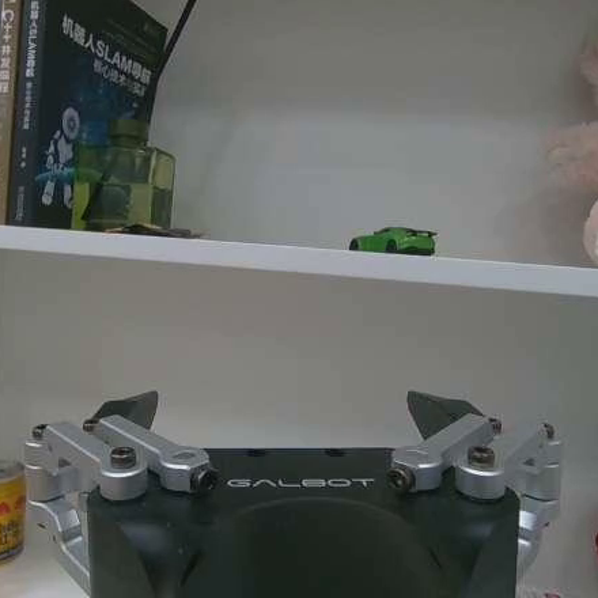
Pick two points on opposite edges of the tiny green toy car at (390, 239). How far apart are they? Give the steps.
True size ≈ 7.1 cm
Edges: (354, 237), (436, 243)
Apparent size = sqrt((436 - 354)^2 + (243 - 237)^2) = 82 px
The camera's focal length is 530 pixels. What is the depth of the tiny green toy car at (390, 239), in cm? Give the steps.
Distance from the camera = focal length * true size / apparent size = 530 * 7.1 / 82 = 45.9 cm
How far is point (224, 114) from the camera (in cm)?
62.8
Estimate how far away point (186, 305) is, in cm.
63.9
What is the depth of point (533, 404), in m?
0.568
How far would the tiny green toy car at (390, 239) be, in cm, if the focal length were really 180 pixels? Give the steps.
Distance from the camera = focal length * true size / apparent size = 180 * 7.1 / 82 = 15.6 cm
